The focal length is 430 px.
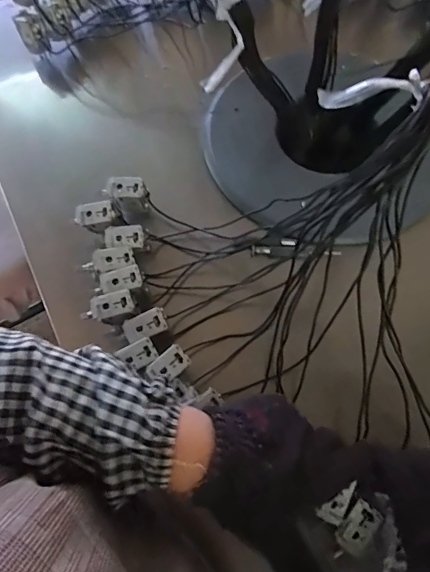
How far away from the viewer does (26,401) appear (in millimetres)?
275

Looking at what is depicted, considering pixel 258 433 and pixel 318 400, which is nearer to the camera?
pixel 258 433

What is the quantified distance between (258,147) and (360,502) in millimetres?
423

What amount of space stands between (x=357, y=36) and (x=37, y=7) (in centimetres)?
49.6

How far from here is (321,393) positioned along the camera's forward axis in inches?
18.44

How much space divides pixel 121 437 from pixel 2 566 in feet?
0.297

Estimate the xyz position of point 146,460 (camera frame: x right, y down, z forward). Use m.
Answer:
(-0.043, 0.111, 0.274)

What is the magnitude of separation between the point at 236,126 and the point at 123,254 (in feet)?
0.837

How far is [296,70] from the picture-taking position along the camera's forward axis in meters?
0.567

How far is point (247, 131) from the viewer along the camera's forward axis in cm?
56.7

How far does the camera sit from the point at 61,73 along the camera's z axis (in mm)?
618

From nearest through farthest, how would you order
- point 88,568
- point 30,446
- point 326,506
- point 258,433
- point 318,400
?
point 88,568 → point 30,446 → point 258,433 → point 326,506 → point 318,400

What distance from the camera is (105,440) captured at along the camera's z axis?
0.891 ft

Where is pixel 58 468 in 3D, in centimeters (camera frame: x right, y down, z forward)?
(-10.5, 12.2, 28.7)

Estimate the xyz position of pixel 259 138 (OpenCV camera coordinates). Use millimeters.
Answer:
(58, -194, 564)

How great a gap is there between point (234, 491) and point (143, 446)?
72 mm

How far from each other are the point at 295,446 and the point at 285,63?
1.603 ft

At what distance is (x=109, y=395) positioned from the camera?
28.0cm

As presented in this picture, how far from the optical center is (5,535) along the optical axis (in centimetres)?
20.5

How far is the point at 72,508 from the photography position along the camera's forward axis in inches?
9.90

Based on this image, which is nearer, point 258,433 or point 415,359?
point 258,433

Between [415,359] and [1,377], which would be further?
[415,359]

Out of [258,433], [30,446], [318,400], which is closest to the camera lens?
[30,446]
